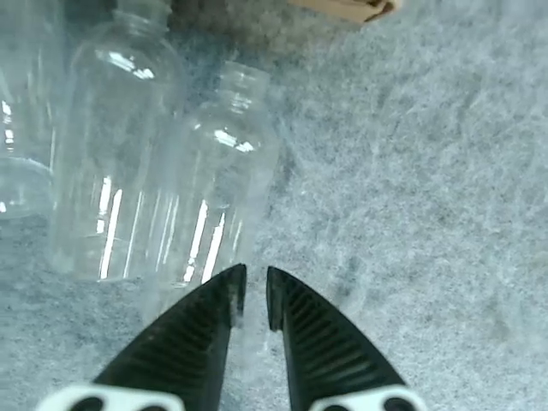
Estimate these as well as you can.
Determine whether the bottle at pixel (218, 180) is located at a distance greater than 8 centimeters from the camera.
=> Yes
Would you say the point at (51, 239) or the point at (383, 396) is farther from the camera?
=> point at (51, 239)
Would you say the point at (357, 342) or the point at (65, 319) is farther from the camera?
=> point at (65, 319)
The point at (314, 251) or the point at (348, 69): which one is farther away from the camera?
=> point at (314, 251)
